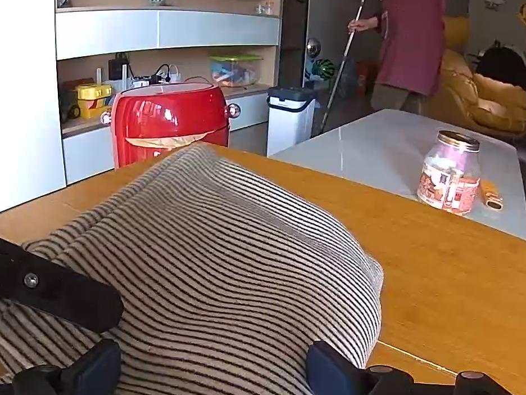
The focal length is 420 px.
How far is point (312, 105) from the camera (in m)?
1.89
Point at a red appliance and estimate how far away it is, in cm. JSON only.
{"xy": [152, 120], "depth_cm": 80.7}
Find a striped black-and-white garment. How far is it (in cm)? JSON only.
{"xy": [230, 272], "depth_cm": 17.7}
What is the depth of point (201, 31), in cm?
205.8
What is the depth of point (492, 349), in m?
0.24
